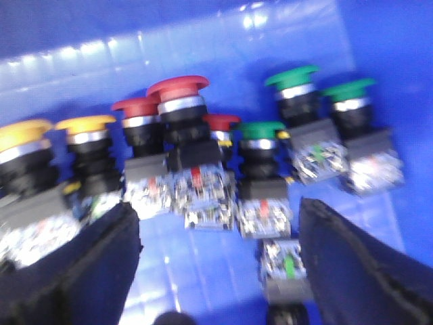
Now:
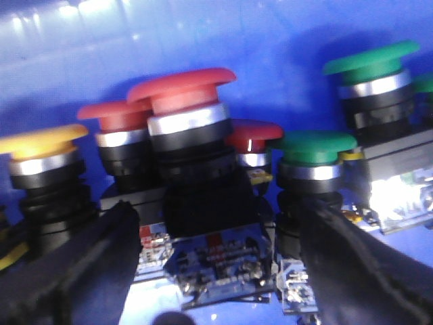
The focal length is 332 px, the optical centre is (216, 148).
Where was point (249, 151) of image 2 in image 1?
[218, 129]
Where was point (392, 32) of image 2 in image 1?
[309, 62]
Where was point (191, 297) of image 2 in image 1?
[183, 209]
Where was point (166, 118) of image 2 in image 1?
[169, 102]
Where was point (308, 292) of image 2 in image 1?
[258, 225]
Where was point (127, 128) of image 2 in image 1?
[143, 115]
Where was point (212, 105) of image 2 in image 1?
[195, 96]
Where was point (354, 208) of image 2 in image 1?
[288, 173]
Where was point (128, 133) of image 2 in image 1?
[143, 118]
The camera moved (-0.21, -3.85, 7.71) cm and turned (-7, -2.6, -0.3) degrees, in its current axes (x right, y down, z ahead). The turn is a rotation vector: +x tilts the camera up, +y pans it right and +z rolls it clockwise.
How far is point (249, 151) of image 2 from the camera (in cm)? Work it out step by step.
Same point in image 1: (218, 129)
Lens distortion: small
With the camera's turn undone = (218, 129) rotated by (7, 2.6, 0.3) degrees = (233, 88)
Parallax in y = 88 - 151 = -63 px
Pixels from centre = 88 - 148 = -60 px
Depth = (focal length * move down - pixels from centre * move ahead) / parallax = (332 * (-3.85) - (-60) * 7.71) / (-63) = (-1278.2 - (-462.6)) / (-63) = -815.6 / (-63) = 12.9 cm
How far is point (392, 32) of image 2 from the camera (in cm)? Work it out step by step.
Same point in image 1: (309, 62)
Lens distortion: small
With the camera's turn undone = (309, 62) rotated by (7, 2.6, 0.3) degrees = (330, 16)
Parallax in x = 330 - 392 = -62 px
Pixels from centre = 330 - 216 = 114 px
Depth = (focal length * move right - pixels from centre * move ahead) / parallax = (332 * (-0.21) - 114 * 7.71) / (-62) = (-69.72 - 878.94) / (-62) = -948.66 / (-62) = 15.3 cm
